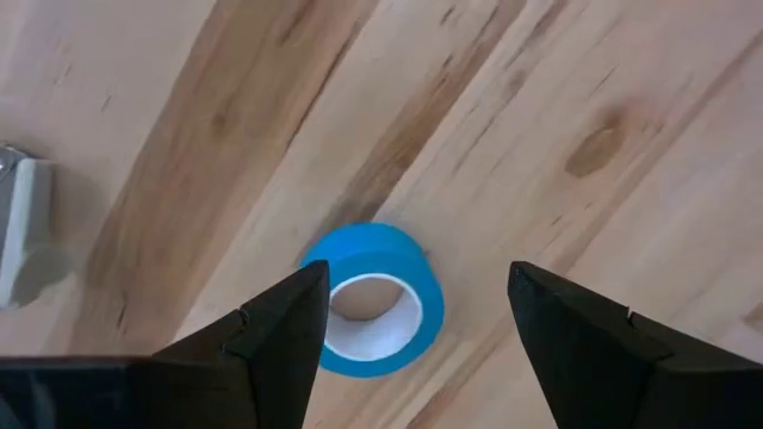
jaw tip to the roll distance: 7.4 centimetres
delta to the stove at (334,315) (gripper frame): stove not visible
